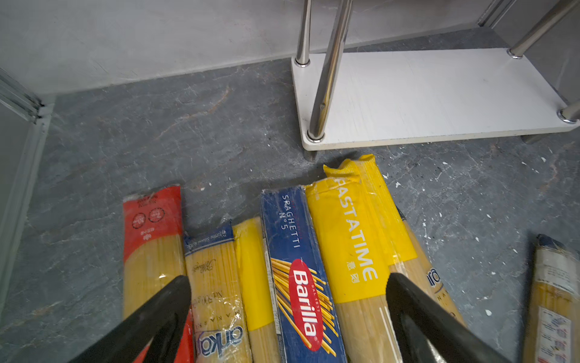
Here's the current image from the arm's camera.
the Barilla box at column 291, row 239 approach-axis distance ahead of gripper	133 mm.
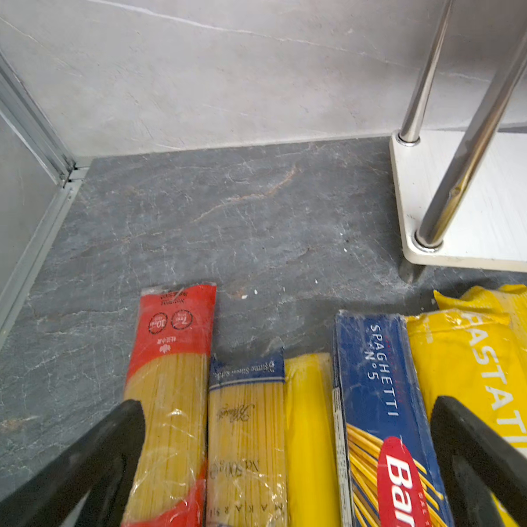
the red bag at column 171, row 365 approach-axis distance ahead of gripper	138 mm.
